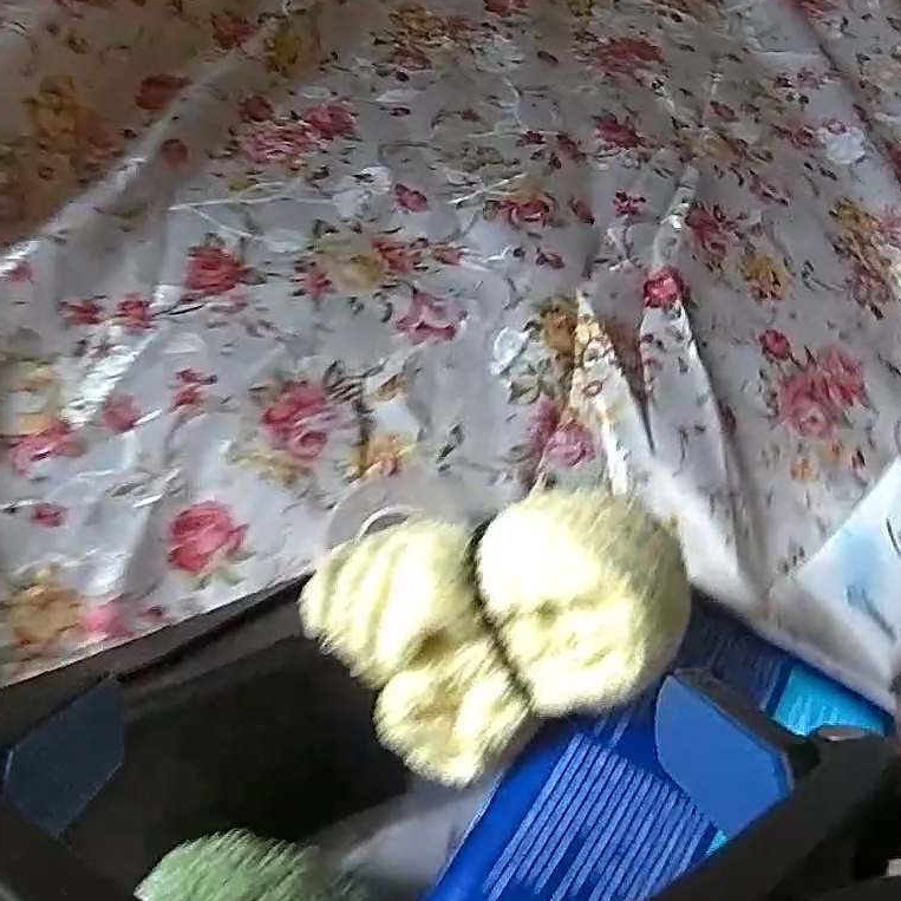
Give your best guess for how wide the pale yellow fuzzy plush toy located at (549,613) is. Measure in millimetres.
53 mm.
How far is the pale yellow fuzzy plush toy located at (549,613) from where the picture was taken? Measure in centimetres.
19.4 cm.
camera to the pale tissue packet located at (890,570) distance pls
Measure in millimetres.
264 mm.
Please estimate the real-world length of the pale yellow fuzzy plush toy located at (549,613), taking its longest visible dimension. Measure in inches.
3.2 in.
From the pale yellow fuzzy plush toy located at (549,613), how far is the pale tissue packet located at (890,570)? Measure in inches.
5.9 in.
